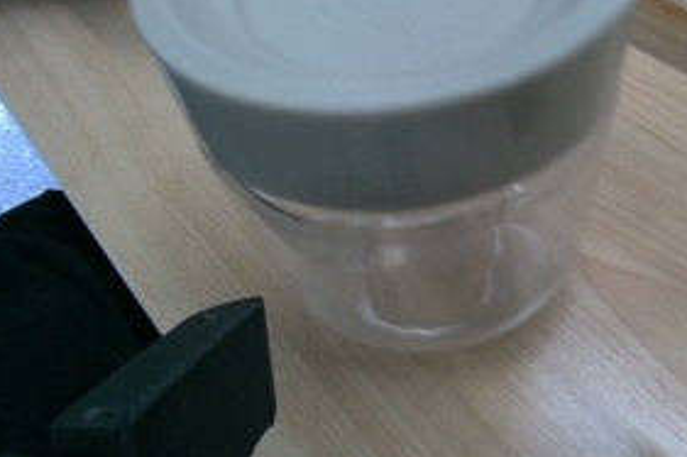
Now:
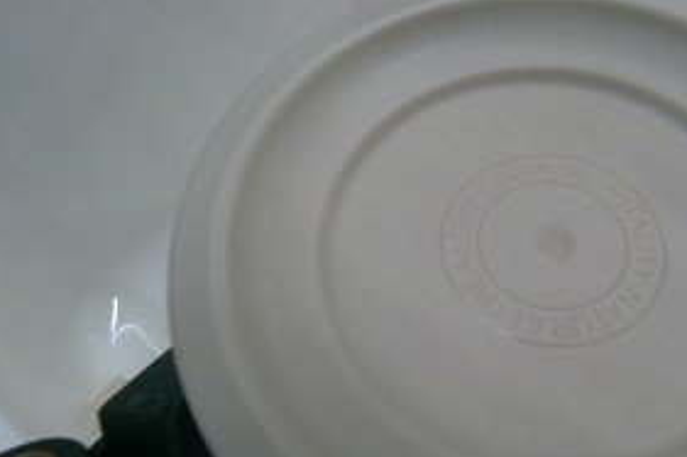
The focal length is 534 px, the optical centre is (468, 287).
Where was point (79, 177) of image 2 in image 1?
out of view
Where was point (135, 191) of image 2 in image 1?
out of view
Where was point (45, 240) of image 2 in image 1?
out of view
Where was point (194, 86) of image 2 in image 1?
out of view
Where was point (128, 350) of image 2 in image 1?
out of view
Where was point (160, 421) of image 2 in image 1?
on the gripper
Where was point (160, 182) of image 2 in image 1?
out of view
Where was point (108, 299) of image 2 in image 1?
out of view
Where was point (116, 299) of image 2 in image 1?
out of view
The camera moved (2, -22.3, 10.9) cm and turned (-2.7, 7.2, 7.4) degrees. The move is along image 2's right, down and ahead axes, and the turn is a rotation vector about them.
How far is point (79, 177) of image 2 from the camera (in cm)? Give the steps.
In image 1: out of view, so can't triangulate
Depth by eye ≈ 12.5 cm
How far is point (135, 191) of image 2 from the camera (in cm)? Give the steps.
In image 1: out of view, so can't triangulate
Depth by eye ≈ 13.7 cm
